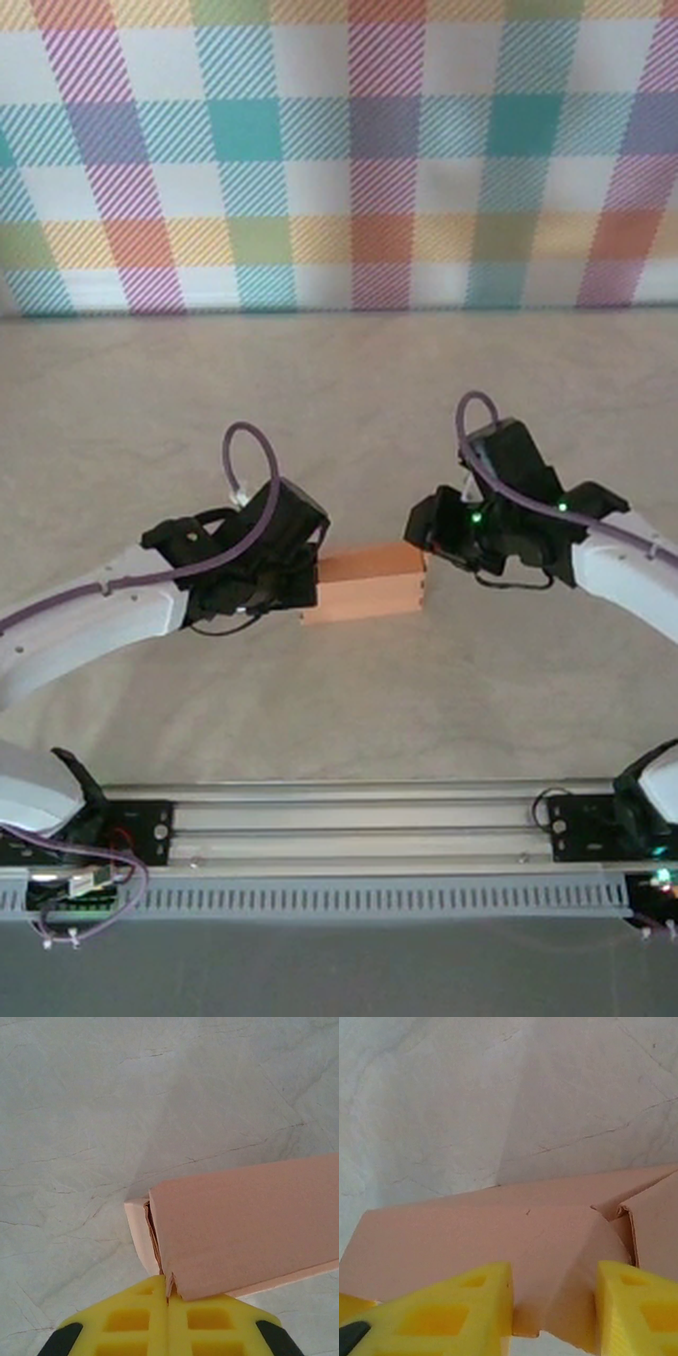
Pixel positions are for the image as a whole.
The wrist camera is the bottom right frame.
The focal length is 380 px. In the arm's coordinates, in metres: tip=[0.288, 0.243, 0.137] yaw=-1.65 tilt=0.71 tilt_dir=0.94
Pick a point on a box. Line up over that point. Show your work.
Box: at (465, 1238)
Where the gripper would land: (560, 1275)
Offset right in the image ≈ -0.053 m
Offset up in the image ≈ -0.007 m (as if seen from straight overhead; perspective puts the point's pixel above the landing spot)
Image right, in the arm's axes = (cos(yaw), sin(yaw)) = (cos(-1.65), sin(-1.65)) = (-0.079, -0.997)
Image up, in the arm's axes = (-sin(yaw), cos(yaw)) = (0.997, -0.079)
Move = offset right * image right + offset up * image up = -0.053 * (-0.079, -0.997) + (-0.007) * (0.997, -0.079) = (-0.003, 0.053) m
New position = tip + move = (0.288, 0.243) + (-0.003, 0.053) = (0.285, 0.296) m
Distance to move = sqrt((-0.003)^2 + 0.053^2) = 0.053 m
Lined up already (within 0.02 m)? 0.053 >= 0.02, so no
